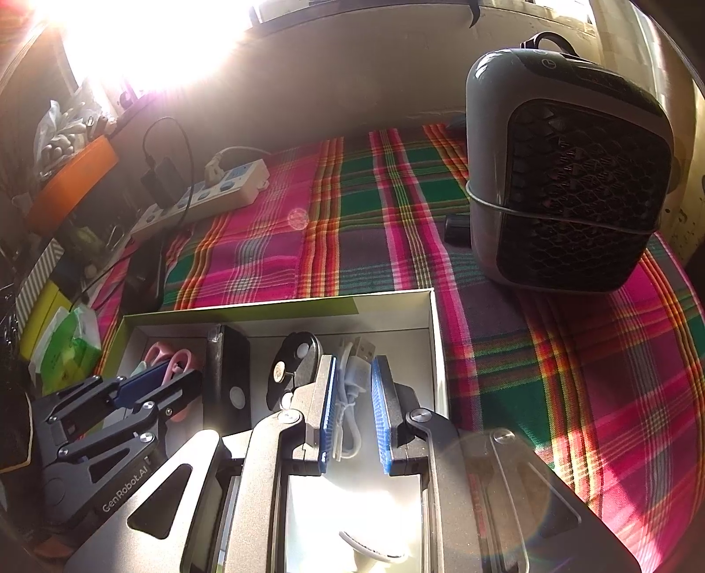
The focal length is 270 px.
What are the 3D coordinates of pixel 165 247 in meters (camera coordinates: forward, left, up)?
(0.284, 0.237, 0.062)

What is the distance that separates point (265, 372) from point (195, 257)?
6.77 inches

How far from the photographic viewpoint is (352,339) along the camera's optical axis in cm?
15.1

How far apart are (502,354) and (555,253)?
60mm

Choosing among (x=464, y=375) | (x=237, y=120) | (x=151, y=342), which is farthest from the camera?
(x=237, y=120)

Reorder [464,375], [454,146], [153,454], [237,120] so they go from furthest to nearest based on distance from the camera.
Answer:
[237,120], [454,146], [464,375], [153,454]

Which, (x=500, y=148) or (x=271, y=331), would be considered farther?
(x=271, y=331)

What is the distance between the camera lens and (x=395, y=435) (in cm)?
7.1

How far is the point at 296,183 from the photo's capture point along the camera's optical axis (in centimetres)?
29.0

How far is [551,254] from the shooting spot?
0.358ft

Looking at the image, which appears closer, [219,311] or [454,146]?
[219,311]

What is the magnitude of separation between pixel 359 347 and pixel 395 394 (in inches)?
1.89

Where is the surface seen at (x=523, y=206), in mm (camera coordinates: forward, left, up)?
(98, -77, 39)

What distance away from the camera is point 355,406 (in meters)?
0.130

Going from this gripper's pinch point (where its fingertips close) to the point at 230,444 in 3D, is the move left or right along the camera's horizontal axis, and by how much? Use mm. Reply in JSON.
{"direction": "left", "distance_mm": 38}

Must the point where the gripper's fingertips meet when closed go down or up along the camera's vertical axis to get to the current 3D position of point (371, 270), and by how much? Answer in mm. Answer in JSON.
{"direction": "up", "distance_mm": 54}

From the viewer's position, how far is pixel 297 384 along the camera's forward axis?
0.118m

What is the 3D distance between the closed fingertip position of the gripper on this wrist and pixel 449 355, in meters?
0.052

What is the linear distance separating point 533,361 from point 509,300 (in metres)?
0.041

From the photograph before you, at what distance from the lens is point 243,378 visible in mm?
143

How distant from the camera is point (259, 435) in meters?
0.068

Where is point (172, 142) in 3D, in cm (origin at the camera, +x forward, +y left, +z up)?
(35.8, 32.6, 28.0)

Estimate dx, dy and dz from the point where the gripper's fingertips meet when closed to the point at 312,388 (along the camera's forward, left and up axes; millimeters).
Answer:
(-35, 15, 3)

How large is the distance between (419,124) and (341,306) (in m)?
0.338

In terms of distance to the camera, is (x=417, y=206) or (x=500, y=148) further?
(x=417, y=206)

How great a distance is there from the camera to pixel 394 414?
79mm

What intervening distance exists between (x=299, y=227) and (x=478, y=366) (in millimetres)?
183
